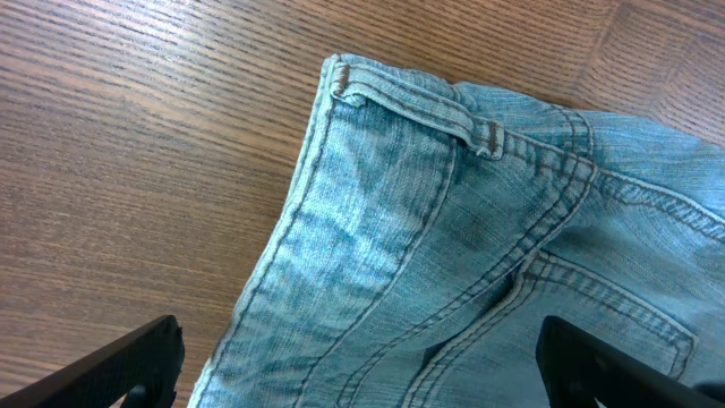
Q1. Sideways adjustment for the denim garment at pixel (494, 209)?
(a) left by 0.050 metres (b) right by 0.050 metres
A1. (b) right by 0.050 metres

Q2. Depth estimate for the denim garment, please.
(a) 0.299 metres (b) 0.139 metres
A2. (b) 0.139 metres

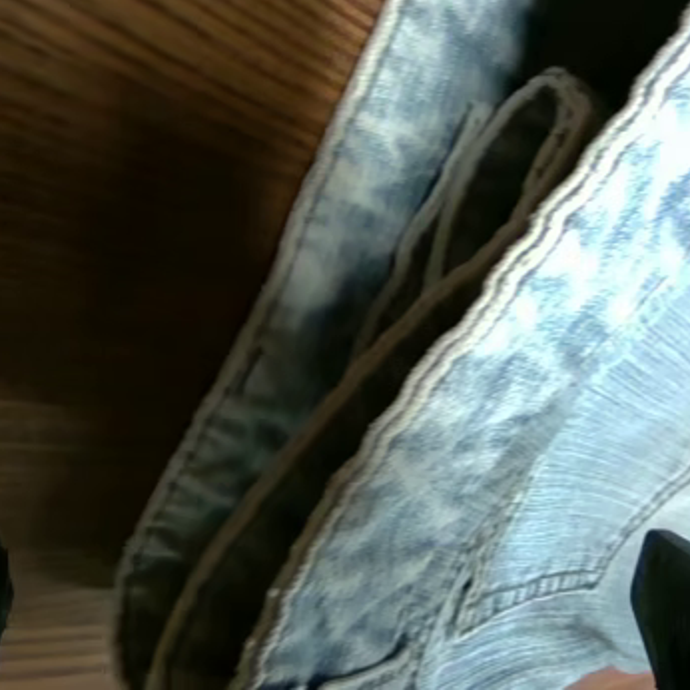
Q3. Sideways adjustment for the denim garment at pixel (687, 361)?
(a) right by 0.113 metres (b) left by 0.113 metres
A3. (a) right by 0.113 metres

Q4. Depth estimate for the denim garment at pixel (687, 361), please.
(a) 0.202 metres (b) 0.359 metres
A4. (a) 0.202 metres

